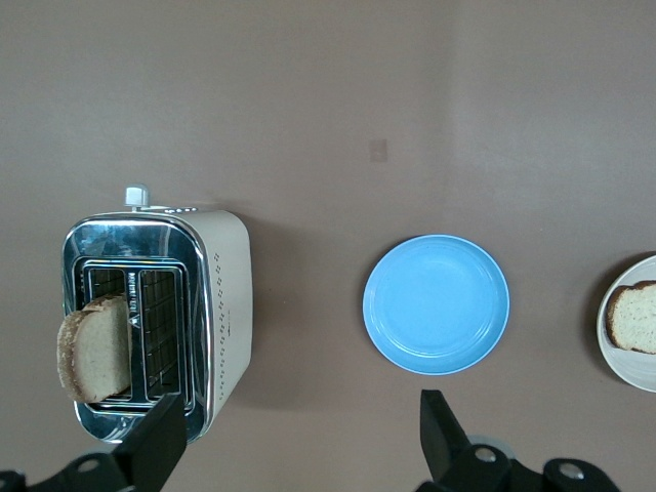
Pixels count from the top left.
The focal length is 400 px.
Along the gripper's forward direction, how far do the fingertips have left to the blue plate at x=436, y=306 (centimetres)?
About 39.1 cm along the axis.
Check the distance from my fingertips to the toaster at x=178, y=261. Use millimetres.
Something like 267 mm.
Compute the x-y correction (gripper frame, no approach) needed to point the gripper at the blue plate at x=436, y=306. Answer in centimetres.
Move 15.7 cm right and 5.2 cm down.
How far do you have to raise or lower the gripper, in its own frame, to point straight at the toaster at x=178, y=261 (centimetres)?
Move the gripper 3.1 cm up.
